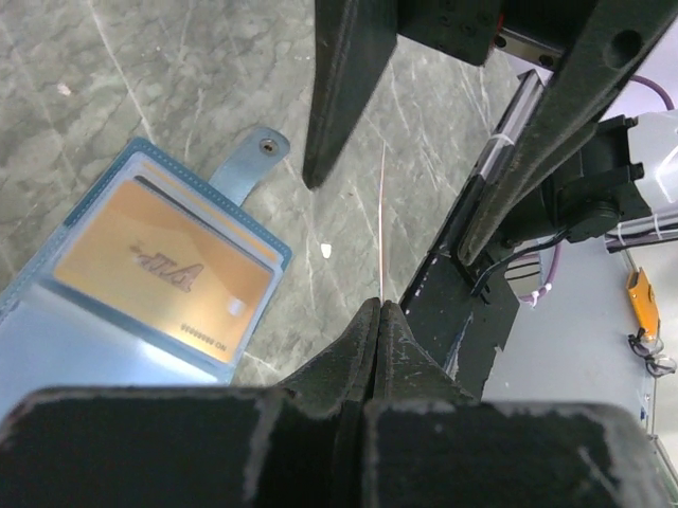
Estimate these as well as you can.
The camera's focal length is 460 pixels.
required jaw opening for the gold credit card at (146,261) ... 5.5 cm
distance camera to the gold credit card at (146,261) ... 20.9 cm
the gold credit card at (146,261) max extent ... 8.6 cm
